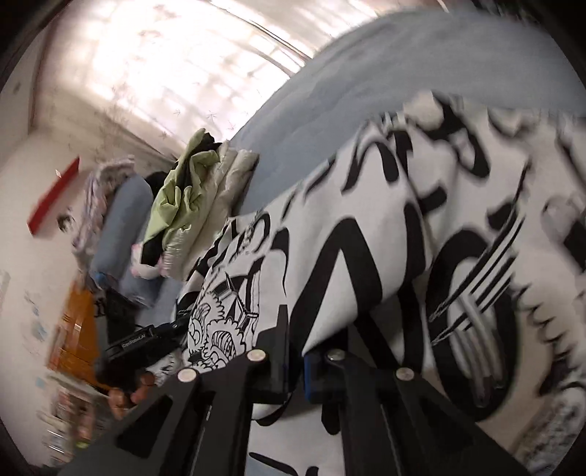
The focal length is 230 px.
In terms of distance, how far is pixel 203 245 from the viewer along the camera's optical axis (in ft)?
1.40

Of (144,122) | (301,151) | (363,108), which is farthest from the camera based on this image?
(144,122)

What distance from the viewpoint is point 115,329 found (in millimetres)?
201

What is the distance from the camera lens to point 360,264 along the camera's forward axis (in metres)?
0.10

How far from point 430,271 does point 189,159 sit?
45.2 cm

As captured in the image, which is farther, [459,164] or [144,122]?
[144,122]

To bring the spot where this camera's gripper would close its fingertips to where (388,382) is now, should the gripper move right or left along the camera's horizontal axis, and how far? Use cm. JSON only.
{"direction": "right", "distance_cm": 3.1}

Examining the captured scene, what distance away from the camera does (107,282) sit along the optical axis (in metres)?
0.75

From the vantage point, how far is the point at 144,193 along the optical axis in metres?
0.95

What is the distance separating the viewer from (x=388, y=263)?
10.1cm

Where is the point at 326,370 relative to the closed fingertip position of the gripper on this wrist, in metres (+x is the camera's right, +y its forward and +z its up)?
(0.011, -0.053, -0.008)

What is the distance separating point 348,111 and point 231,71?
100.3 cm

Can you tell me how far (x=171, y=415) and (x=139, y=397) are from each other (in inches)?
8.86

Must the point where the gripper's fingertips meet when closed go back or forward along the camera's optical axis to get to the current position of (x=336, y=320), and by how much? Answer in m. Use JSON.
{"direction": "back", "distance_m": 0.033}

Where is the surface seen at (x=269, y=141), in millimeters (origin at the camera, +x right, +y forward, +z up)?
(-62, 512, 276)

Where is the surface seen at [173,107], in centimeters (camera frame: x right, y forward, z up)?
(-69.9, 97.1, 84.4)

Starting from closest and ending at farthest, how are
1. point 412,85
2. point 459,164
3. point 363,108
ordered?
point 459,164 < point 412,85 < point 363,108

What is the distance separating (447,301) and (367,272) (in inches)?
2.06

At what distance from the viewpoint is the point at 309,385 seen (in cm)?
7.0

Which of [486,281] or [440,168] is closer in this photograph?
[486,281]

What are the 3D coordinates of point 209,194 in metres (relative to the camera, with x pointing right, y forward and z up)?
(-0.163, 0.406, 0.113)

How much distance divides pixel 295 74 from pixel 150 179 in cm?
100.8

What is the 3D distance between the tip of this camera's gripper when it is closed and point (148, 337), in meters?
0.18

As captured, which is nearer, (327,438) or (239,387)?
(239,387)

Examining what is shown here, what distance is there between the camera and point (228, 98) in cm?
98.1

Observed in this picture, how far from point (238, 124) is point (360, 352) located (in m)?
1.31

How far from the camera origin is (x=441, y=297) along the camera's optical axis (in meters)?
0.10
